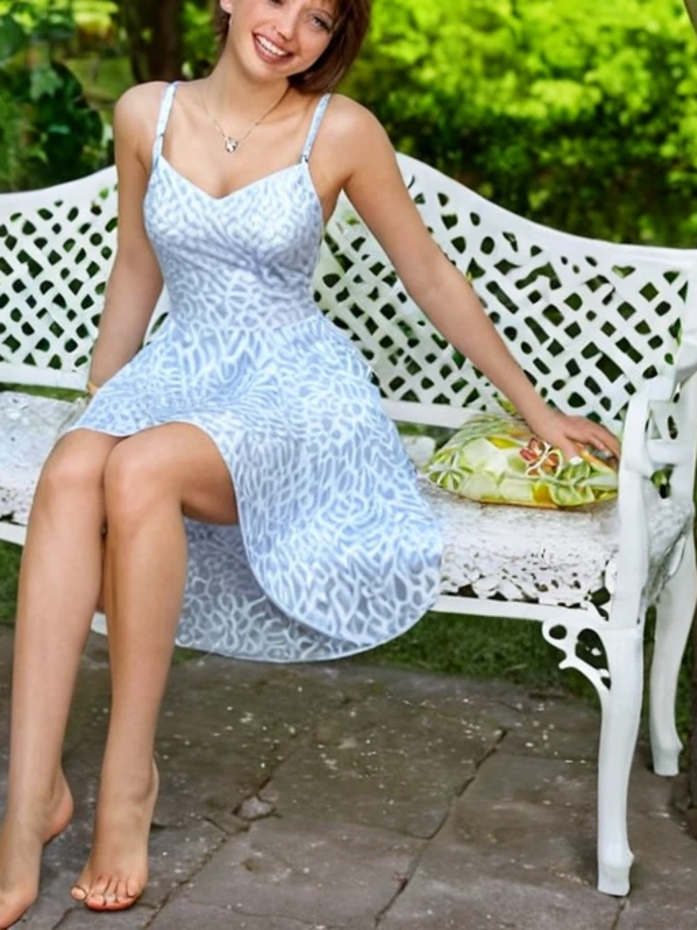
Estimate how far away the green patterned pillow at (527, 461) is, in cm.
304.7
